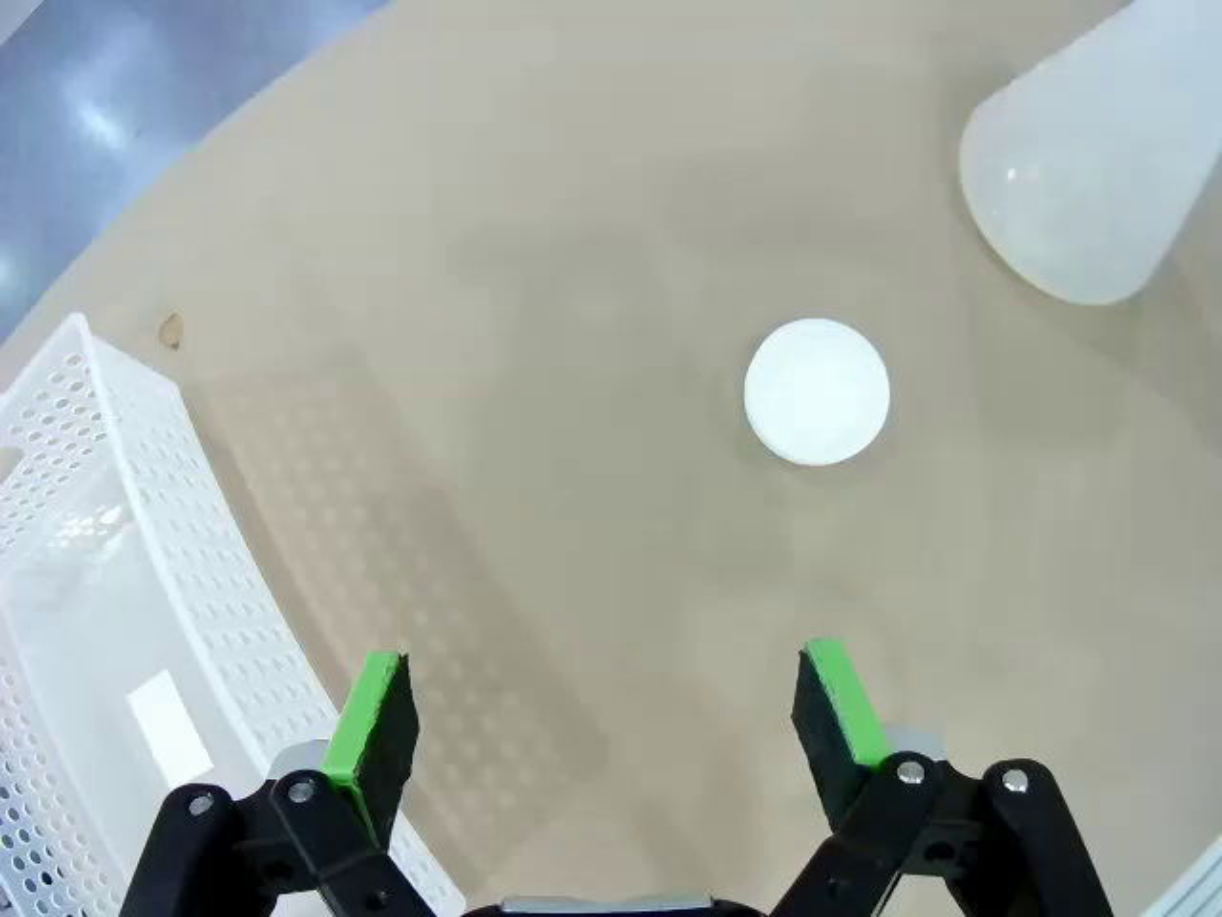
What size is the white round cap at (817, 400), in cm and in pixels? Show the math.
Actual span ≈ 5.3 cm
Endpoints: (817, 319), (817, 465)
Span in the image = 465 − 319 = 146 px
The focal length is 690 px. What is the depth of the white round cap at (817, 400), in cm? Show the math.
Depth = focal length × actual span ÷ span in the image = 690 × 5.3 ÷ 146 = 25.0 cm
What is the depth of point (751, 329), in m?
0.255
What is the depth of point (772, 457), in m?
0.248
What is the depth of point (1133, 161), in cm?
15.8
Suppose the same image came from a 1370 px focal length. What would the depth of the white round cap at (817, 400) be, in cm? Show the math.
Depth = focal length × actual span ÷ span in the image = 1370 × 5.3 ÷ 146 = 49.7 cm
